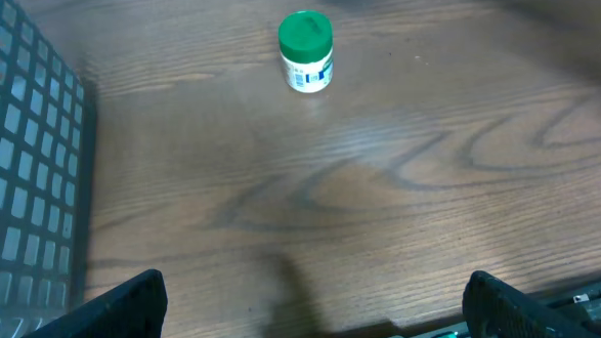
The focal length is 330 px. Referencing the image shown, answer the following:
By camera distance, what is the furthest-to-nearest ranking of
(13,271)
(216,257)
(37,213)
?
(216,257) → (37,213) → (13,271)

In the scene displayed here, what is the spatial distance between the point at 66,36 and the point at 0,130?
13.36 inches

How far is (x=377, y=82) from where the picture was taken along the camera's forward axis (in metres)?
0.459

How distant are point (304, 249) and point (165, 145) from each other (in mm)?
229

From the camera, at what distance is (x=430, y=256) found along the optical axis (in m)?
0.359

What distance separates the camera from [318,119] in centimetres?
44.2

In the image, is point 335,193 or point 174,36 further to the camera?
point 174,36

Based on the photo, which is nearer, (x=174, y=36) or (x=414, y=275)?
(x=414, y=275)

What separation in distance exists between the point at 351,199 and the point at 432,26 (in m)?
0.304

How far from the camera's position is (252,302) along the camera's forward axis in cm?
35.4

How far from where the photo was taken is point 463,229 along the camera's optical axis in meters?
0.368

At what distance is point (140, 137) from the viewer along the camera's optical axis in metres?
0.451

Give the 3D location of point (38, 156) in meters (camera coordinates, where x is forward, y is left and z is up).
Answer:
(0.326, 0.252, 0.012)

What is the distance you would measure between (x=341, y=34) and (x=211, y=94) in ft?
0.700

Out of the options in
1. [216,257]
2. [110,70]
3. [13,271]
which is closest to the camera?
[13,271]

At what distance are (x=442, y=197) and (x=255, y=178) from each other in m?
0.226

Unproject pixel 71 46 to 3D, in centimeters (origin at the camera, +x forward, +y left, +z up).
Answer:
(53.4, 36.2, 19.3)

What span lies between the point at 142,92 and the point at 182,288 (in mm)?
284

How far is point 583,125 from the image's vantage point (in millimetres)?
408

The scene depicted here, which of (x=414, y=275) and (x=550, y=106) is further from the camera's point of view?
(x=550, y=106)

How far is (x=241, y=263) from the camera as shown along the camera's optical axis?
373mm

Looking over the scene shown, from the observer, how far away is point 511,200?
1.237ft

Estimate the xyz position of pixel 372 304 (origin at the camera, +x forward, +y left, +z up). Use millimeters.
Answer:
(345, -76, -143)
